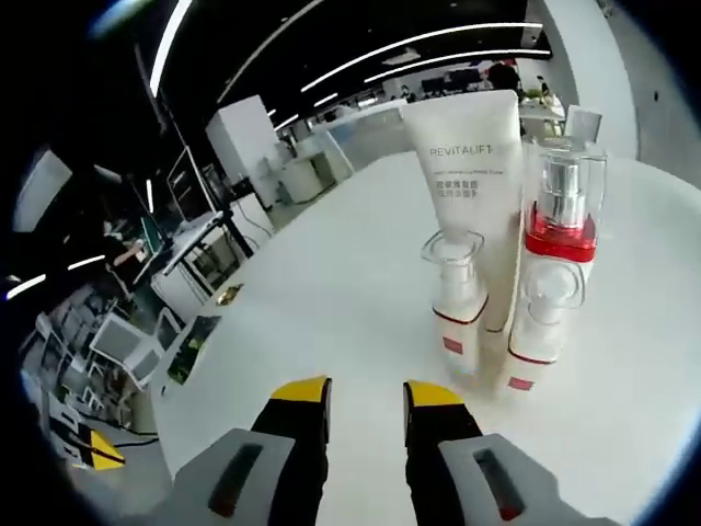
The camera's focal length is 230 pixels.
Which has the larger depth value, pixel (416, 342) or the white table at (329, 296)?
It would be the white table at (329, 296).
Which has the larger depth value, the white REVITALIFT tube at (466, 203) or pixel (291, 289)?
It would be pixel (291, 289).
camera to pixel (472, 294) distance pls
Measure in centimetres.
Roughly 10.6 cm.
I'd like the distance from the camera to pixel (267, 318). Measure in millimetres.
About 318 mm.
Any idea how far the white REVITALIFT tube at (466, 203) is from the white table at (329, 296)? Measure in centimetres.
Around 23.5 cm.
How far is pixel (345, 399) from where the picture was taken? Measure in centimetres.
It's about 18.4 cm away.
